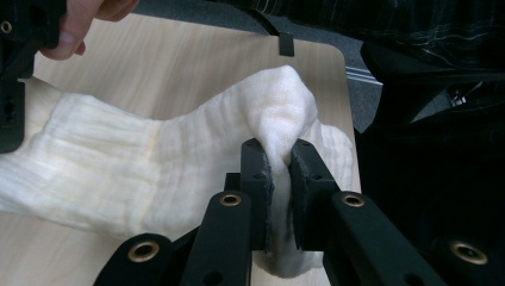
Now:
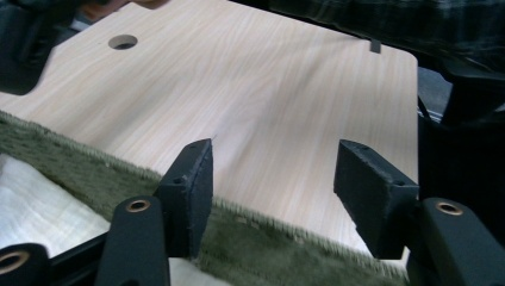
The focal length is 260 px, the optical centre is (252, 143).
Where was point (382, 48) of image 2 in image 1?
[296, 45]
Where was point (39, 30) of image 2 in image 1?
moved
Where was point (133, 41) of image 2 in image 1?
out of view
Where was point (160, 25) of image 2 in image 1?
out of view
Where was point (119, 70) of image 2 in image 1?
out of view
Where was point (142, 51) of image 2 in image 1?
out of view
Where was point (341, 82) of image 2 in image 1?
hidden
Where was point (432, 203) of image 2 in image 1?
on the gripper
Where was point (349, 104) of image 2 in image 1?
hidden
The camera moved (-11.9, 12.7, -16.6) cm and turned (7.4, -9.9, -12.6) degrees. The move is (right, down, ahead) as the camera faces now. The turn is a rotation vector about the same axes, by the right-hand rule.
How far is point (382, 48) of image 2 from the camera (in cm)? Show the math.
Same point in image 1: (296, 45)
Lens distortion: small
With the camera's turn undone = (296, 45) rotated by (-7.4, 9.9, 12.6) degrees = (359, 94)
Disparity in y = 94 - 48 = 46 px
Pixels from centre = 94 - 143 = -49 px
Depth = (focal length * move down - pixels from centre * move ahead) / disparity = (260 * 12.7 - (-49) * (-16.6)) / 46 = (3302 - 813.4) / 46 = 2488.6 / 46 = 54.1 cm
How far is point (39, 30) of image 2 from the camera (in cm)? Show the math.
Same point in image 1: it moved, so can't triangulate
Estimated depth ≈ 17.7 cm
